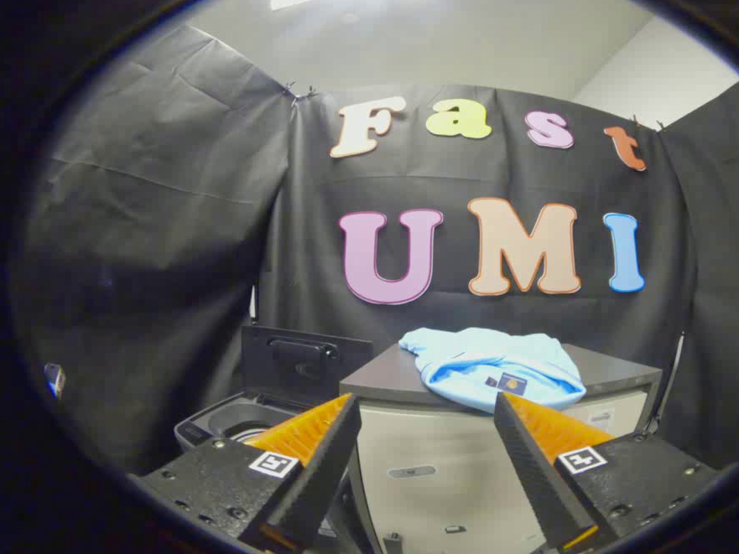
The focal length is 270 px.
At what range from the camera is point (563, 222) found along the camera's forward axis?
627mm

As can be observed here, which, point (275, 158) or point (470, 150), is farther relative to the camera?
point (275, 158)

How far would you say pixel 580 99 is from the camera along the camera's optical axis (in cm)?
91.2

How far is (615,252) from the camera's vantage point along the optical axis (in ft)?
1.896

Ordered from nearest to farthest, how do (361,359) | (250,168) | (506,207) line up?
(361,359) < (506,207) < (250,168)

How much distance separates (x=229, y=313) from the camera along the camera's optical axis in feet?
2.442

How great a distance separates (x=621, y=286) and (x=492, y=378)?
2.298 feet

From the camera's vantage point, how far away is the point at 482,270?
683 mm

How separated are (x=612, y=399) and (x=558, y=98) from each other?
1214mm

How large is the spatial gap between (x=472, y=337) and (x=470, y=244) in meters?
0.352

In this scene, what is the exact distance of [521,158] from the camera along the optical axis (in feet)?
2.260

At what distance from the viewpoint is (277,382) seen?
603mm

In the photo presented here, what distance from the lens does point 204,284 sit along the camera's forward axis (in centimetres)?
66.3

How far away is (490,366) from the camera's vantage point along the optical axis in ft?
0.907

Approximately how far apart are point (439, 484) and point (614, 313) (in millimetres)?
746

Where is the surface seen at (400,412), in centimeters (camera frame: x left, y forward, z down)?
(-2.4, 24.7, 15.8)

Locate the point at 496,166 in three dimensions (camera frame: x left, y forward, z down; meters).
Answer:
(-0.363, 0.707, -0.394)

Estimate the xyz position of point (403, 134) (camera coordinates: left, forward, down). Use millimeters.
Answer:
(-84, 814, -554)

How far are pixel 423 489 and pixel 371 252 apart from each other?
2.249ft

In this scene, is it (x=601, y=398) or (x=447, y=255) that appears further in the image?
(x=447, y=255)

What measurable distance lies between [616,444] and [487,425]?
199mm

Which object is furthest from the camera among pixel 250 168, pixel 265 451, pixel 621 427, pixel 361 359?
pixel 250 168
